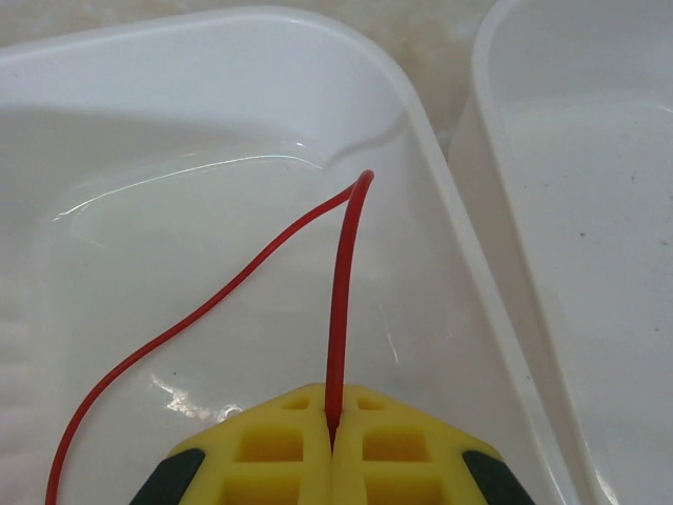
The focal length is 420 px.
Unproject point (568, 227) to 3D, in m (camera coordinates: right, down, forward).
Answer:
(0.104, -0.012, 0.178)

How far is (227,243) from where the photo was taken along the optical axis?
6.73 inches

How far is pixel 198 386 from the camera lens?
153mm

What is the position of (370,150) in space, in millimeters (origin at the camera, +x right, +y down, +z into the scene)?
(15, -38, 150)

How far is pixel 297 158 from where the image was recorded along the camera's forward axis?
18.2cm

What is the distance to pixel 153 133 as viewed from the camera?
0.163m

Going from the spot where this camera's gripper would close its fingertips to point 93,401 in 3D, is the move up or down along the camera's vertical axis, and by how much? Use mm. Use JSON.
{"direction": "down", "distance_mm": 18}

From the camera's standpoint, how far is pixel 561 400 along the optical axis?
3.83 inches

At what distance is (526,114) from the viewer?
192mm

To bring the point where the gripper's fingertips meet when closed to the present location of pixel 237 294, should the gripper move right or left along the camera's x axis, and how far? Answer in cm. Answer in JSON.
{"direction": "left", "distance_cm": 3.7}

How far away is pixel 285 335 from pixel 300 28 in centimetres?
10.7

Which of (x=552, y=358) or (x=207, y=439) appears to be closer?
(x=207, y=439)

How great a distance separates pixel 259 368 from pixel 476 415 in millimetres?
78

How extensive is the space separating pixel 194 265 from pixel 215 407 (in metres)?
0.056

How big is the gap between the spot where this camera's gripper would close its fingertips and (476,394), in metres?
0.047

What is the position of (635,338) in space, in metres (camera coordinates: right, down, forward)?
(0.123, 0.033, 0.164)

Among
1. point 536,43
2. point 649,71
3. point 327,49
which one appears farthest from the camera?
point 649,71

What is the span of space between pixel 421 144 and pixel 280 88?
63 millimetres

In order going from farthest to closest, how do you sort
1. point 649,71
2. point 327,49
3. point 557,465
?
point 649,71, point 327,49, point 557,465

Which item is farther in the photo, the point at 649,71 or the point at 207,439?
the point at 649,71

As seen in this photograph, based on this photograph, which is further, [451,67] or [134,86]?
[451,67]

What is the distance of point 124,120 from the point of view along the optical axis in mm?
153

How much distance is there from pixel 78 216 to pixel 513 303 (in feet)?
0.540

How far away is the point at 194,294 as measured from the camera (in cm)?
16.4

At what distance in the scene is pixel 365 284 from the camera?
0.167 metres

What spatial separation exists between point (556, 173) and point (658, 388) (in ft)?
0.317

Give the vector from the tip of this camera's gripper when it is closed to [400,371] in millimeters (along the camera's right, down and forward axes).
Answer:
(26, 10, 62)
